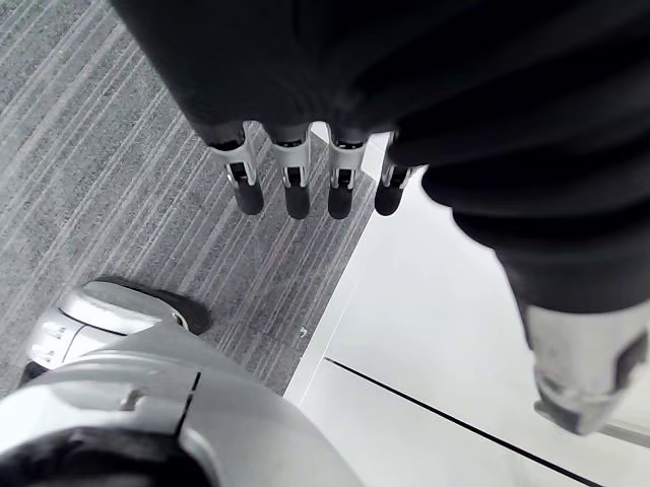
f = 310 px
Q: Measure the straight-line distance from the point at (302, 343) to the point at (363, 203). Measure in m. Tell me briefly.
A: It comes to 0.356 m.
Q: Estimate the distance between the camera and the point at (52, 76). Measure in m. Tell me briefly.
A: 0.541 m or so.
Q: please estimate depth for the point at (294, 147)
Measure in m. Tell me briefly.
A: Maybe 0.184 m.
Q: How do the point at (110, 126) and the point at (363, 203) compare, which is closer to the camera? Tell me briefly.
A: The nearer one is the point at (110, 126).
